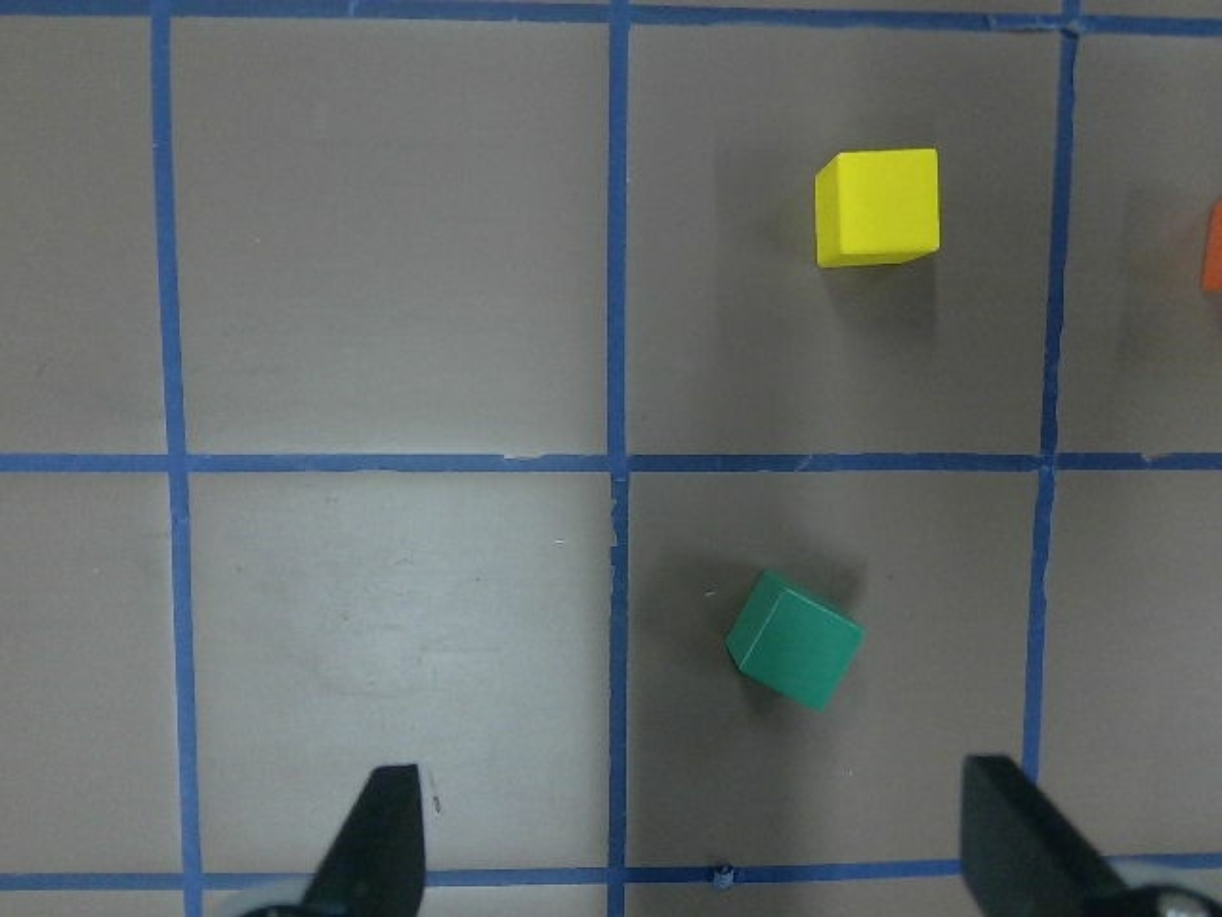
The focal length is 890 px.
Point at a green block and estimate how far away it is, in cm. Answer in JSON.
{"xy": [791, 640], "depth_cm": 45.0}
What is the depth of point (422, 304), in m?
0.478
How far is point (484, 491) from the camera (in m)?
0.489
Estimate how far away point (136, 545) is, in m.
0.484
